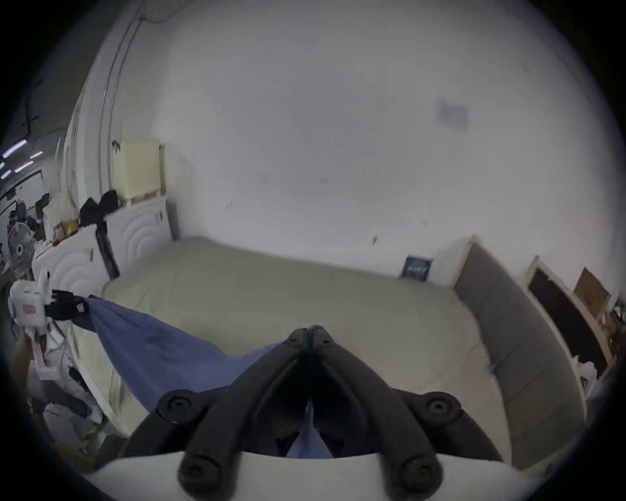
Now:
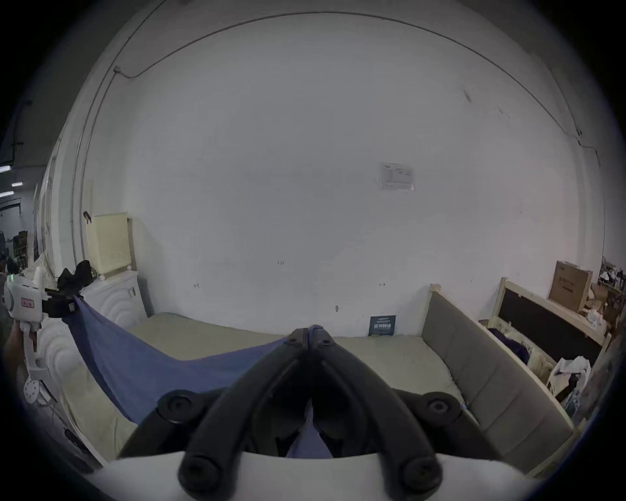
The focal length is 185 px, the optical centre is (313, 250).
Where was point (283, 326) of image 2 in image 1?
[316, 253]
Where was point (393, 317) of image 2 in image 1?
[429, 262]
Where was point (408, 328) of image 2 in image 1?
[442, 278]
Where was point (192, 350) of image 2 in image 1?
[216, 269]
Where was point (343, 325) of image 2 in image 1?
[376, 260]
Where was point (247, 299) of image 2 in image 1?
[281, 220]
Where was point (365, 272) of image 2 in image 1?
[409, 206]
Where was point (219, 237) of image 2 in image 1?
[259, 154]
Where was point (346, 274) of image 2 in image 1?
[389, 204]
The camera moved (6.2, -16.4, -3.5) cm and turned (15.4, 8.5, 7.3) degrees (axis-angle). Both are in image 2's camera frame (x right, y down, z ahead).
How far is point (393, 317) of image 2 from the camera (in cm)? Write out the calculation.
Match in image 1: (429, 262)
Lens distortion: too large to triangulate
Depth ≈ 107.6 cm
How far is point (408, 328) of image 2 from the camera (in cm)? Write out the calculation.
Match in image 1: (442, 278)
Lens distortion: too large to triangulate
Depth ≈ 108.0 cm
